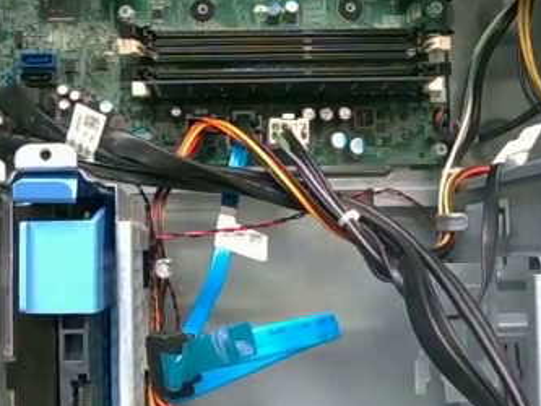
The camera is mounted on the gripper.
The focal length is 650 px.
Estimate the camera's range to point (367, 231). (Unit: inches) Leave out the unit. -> 10.7
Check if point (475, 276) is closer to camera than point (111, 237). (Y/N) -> N
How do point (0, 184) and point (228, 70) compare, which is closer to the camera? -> point (0, 184)
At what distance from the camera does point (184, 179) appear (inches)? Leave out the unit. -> 10.3
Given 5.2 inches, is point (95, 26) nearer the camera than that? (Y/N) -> N
